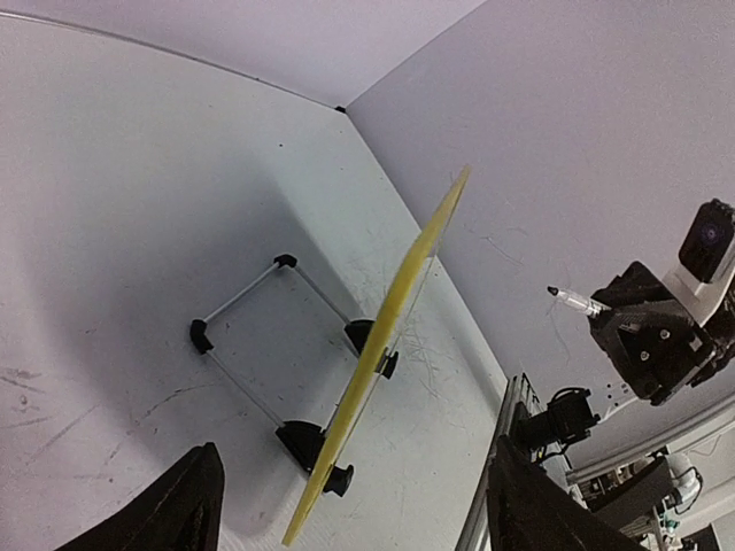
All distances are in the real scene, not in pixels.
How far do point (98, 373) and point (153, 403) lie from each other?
0.133ft

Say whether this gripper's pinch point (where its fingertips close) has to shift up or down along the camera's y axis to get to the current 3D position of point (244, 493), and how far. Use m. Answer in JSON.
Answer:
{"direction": "down", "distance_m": 0.100}

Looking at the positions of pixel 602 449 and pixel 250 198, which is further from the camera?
pixel 602 449

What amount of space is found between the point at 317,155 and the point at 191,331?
416mm

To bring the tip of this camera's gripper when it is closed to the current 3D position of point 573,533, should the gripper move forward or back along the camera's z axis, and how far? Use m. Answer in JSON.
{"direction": "back", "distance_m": 0.041}

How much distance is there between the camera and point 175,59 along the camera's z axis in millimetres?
424

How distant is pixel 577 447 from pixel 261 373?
32.30 inches

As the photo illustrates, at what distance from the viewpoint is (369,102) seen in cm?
87.9

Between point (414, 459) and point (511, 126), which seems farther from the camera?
point (511, 126)

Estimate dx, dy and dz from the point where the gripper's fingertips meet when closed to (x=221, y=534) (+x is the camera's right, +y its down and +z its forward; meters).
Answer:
(-0.087, 0.116, 0.103)

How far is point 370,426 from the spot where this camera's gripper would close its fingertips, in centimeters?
29.3

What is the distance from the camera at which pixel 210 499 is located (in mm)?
82

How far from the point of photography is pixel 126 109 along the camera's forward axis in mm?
317

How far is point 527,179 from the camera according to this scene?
0.747m

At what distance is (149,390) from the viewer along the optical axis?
0.713 ft

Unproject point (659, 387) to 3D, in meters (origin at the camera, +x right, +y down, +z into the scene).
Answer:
(0.214, 0.084, 0.212)

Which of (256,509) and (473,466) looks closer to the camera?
(256,509)

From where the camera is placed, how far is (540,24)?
67.5 centimetres

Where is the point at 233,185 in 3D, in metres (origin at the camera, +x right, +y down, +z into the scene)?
(-0.133, -0.089, 0.398)

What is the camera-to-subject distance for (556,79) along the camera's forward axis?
684 mm

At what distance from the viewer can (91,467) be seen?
161 mm

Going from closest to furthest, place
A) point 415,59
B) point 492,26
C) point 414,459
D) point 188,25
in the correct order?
point 414,459, point 188,25, point 492,26, point 415,59

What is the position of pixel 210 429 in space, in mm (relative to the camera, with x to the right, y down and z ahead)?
(-100, 109, 237)

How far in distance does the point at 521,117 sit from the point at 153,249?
74.5cm

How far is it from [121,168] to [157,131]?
0.252ft

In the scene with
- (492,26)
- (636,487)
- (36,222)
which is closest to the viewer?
(36,222)

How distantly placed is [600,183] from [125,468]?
852mm
